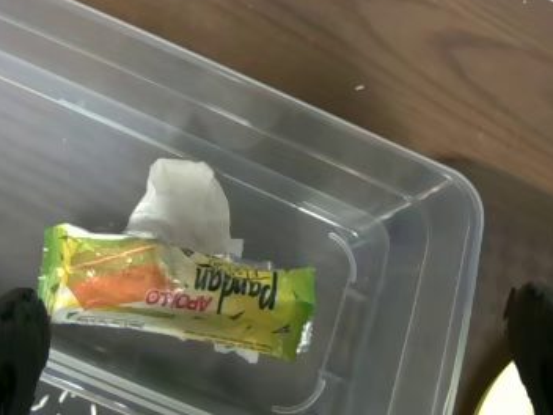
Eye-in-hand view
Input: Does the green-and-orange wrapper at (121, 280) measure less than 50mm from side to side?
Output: yes
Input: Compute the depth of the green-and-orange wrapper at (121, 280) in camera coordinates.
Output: 242mm
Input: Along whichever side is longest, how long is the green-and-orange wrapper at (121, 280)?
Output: 131mm
